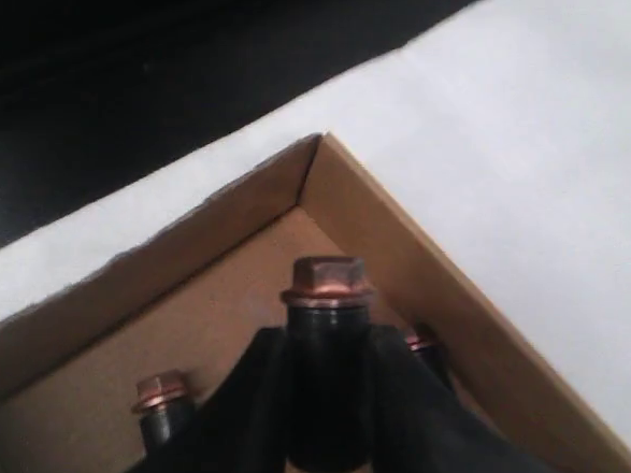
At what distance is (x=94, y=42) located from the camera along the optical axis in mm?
259

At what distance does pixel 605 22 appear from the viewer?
1.073 ft

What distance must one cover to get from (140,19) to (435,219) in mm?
178

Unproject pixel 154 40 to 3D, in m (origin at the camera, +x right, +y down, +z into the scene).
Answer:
(-0.082, -0.100, 0.270)

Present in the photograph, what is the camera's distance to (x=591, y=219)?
26.6 centimetres

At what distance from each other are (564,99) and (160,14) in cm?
22.5

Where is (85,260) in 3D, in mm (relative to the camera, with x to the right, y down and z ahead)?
(-94, 10, 219)

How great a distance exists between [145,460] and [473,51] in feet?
0.958

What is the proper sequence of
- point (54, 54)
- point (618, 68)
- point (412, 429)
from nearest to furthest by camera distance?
point (412, 429) < point (54, 54) < point (618, 68)

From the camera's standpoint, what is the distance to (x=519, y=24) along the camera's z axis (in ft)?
1.041

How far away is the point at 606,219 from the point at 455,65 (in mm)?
115

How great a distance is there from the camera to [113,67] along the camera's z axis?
259 millimetres

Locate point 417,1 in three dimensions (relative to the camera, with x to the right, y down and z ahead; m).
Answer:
(0.062, -0.143, 0.318)

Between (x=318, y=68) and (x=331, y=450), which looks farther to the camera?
(x=318, y=68)

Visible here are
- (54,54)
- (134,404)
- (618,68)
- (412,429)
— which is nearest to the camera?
(412,429)

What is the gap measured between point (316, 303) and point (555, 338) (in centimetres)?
17.0

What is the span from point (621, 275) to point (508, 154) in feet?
0.259

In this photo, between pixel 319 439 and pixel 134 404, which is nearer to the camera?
pixel 319 439

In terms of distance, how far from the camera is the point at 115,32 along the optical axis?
0.263 metres

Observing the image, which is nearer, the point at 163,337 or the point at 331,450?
the point at 331,450

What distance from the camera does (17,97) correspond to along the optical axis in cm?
24.5

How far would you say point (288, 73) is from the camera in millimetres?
279

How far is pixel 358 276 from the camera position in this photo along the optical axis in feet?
0.358
